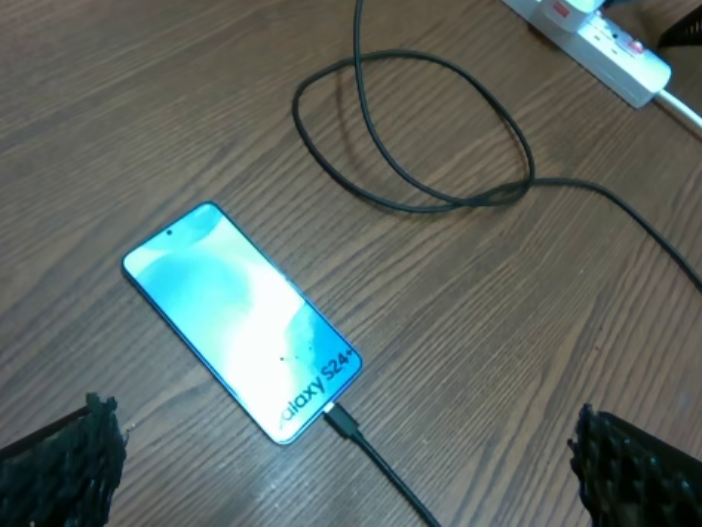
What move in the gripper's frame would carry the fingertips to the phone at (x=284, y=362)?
0.043 m to the left, 0.118 m down and 0.172 m forward
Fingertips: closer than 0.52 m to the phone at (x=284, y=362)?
yes
